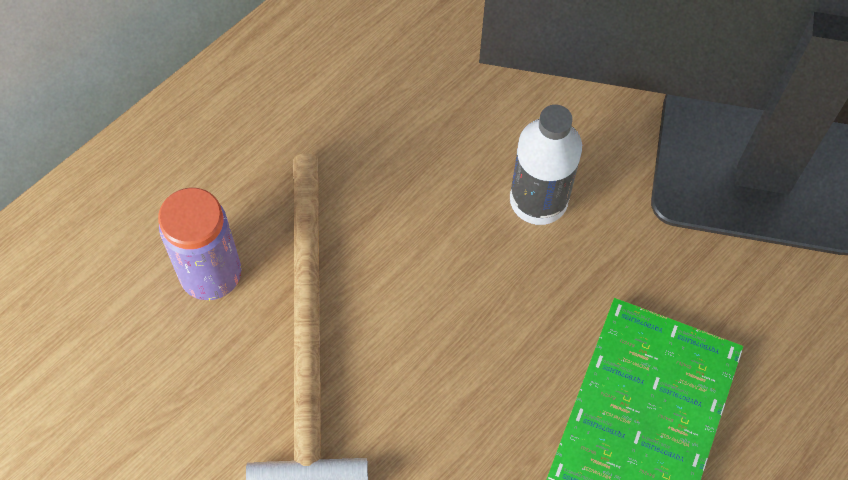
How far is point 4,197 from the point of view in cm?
141.0

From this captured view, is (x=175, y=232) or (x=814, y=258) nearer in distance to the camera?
(x=175, y=232)

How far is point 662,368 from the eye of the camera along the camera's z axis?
120.4 centimetres

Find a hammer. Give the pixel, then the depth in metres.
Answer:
(307,348), 1.194 metres

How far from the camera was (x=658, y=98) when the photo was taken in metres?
1.345

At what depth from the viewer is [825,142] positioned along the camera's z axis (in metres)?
1.313

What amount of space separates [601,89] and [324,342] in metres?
0.408

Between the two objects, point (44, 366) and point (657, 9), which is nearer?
point (657, 9)

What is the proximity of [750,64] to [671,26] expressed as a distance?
0.088m

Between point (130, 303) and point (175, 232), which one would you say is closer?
point (175, 232)

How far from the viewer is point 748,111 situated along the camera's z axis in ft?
4.357

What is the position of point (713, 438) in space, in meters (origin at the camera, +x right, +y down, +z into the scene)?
(0.271, 0.186, 1.176)

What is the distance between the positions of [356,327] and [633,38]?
1.253ft

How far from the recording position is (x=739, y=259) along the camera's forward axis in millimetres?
1267

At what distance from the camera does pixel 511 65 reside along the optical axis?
1217 mm

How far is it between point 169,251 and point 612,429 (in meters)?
0.443

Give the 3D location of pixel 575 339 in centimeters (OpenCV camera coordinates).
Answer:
(14.8, 9.7, 122.8)

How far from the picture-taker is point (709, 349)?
1.212m
